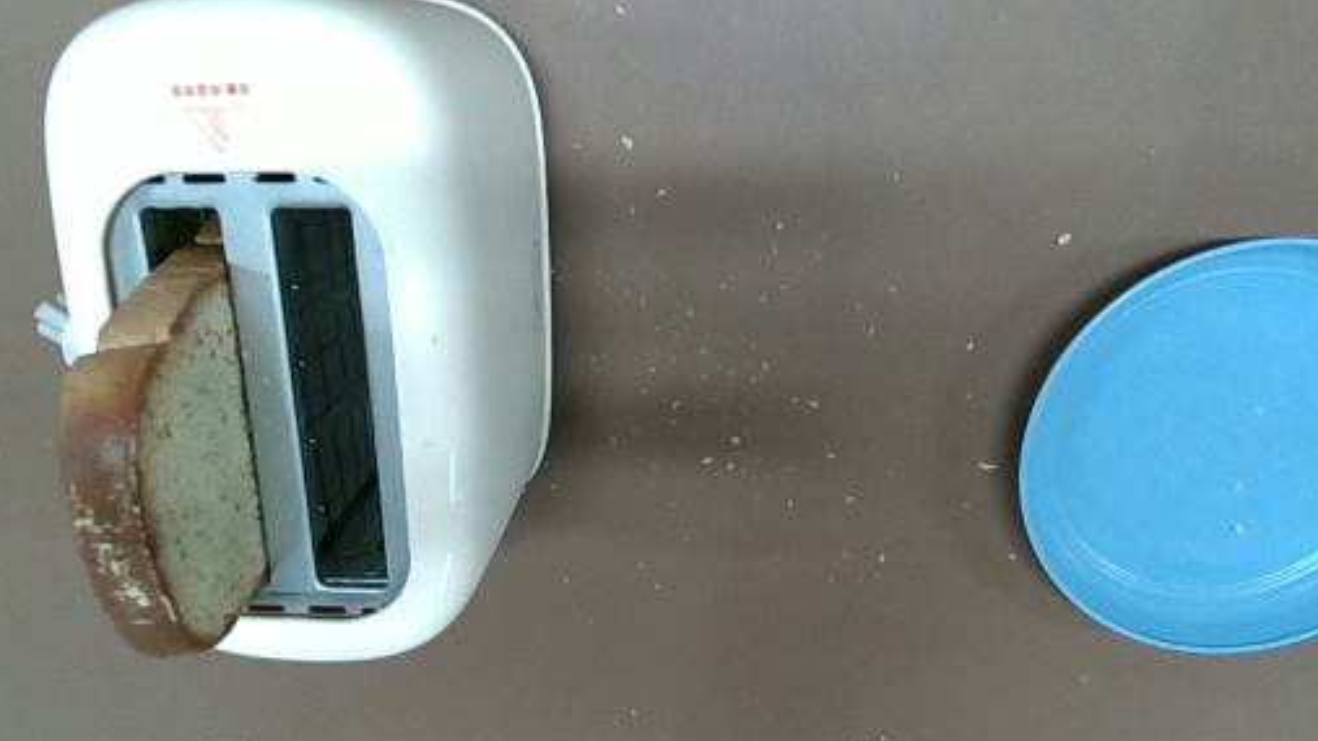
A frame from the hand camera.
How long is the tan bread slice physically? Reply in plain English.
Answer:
The true length of the tan bread slice, not its pixel size, is 10.2 centimeters.
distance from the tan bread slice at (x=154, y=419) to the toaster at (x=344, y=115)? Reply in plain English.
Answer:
Straight-line distance, the tan bread slice at (x=154, y=419) to the toaster at (x=344, y=115): 10.0 centimeters.
